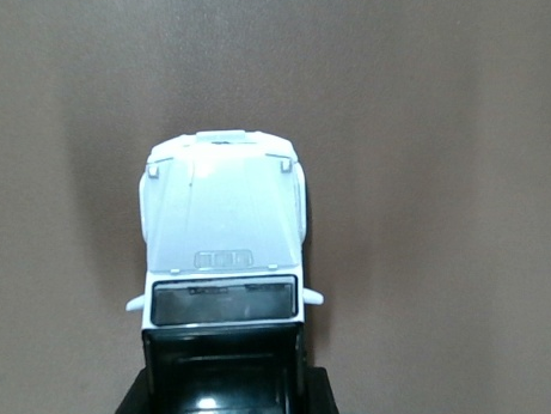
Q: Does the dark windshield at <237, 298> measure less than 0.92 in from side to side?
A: yep
